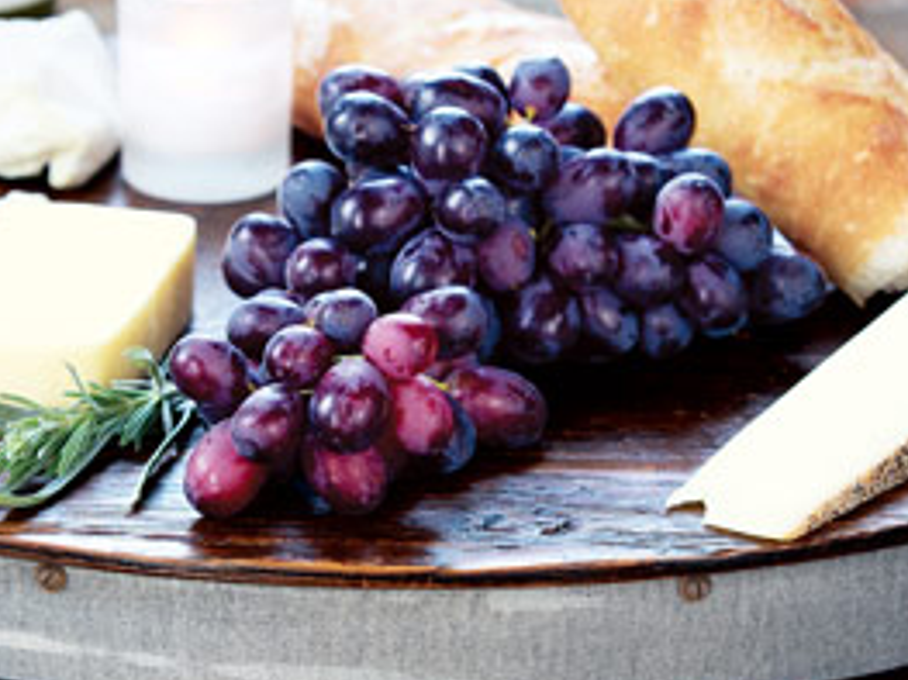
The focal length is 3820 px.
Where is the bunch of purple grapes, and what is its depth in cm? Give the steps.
Location: (471, 274)
Edge pixels: (181, 384), (726, 170)
Size in the image = sqrt((726 - 181)**2 + (384 - 170)**2) = 586 px
Physical size ~ 17.0 cm
Distance = focal length * physical size / size in the image = 3820 * 17.0 / 586 = 110.8 cm
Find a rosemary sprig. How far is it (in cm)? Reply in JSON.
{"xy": [46, 436], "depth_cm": 104.4}
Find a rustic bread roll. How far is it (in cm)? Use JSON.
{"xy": [795, 105], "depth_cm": 121.5}
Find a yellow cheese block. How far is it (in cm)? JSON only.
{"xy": [43, 302], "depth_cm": 110.9}
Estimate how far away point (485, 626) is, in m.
1.005
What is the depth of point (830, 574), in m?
1.019
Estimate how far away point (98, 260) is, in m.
1.137
